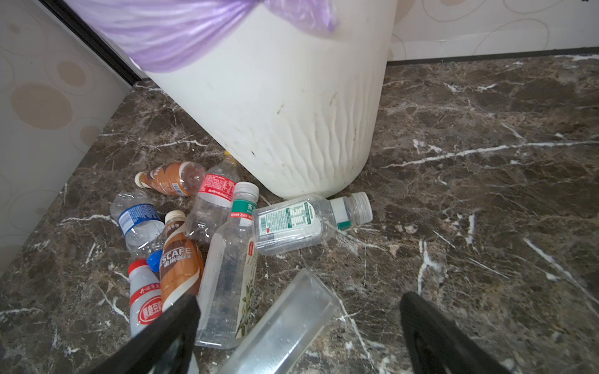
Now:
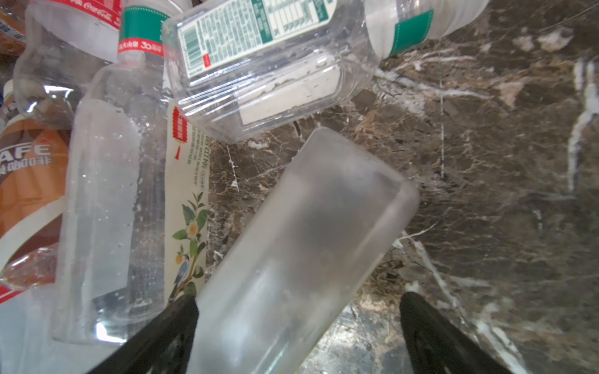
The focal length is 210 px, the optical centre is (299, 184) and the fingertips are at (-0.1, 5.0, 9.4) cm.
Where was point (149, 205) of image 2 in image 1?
[237, 283]
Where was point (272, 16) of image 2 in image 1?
[292, 218]
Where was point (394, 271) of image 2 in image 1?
[340, 334]
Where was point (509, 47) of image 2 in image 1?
[393, 228]
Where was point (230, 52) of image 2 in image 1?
[276, 229]
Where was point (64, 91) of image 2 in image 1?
[204, 227]
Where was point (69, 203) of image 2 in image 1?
[206, 279]
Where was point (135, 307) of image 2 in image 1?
[226, 329]
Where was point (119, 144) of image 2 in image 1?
[228, 257]
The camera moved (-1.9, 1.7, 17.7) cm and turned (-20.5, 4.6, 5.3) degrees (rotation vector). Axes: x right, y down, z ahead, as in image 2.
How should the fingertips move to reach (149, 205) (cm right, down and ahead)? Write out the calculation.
Same point in image 1: (237, 283)
Lens distortion: small
With the camera's turn undone = (237, 283) rotated by (20.5, -4.6, -5.3) degrees = (231, 208)
Parallax in x = 231 - 149 = 82 px
Pixels from centre = 231 - 299 = -68 px
Depth = (focal length · move right - pixels from centre · move ahead) / parallax = (210 · (-1.9) - (-68) · 17.7) / 82 = (-399 - (-1203.6)) / 82 = 804.6 / 82 = 9.8 cm
Right of the camera = (x - centre x) · depth / focal length = (149 - 299) · 9.8 / 210 = -7.0 cm
Down from the camera = (y - centre y) · depth / focal length = (205 - 184) · 9.8 / 210 = 1.0 cm
From the fingertips = (right, down, depth) - fingertips = (-7.0, 1.0, 9.8) - (-0.1, 5.0, 9.4) = (-6.9, -4.0, 0.4) cm
Would the fingertips close on that exact spot? no
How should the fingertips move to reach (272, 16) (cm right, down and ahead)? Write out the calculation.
Same point in image 1: (292, 218)
Lens distortion: small, but non-square pixels can throw off triangulation
Estimated depth ≈ 9.4 cm
Right of the camera ≈ -1.2 cm
Down from the camera ≈ -7.1 cm
From the fingertips = (right, down, depth) - fingertips = (-1.2, -7.1, 9.4) - (-0.1, 5.0, 9.4) = (-1.1, -12.1, 0.0) cm
Would the fingertips close on that exact spot? no
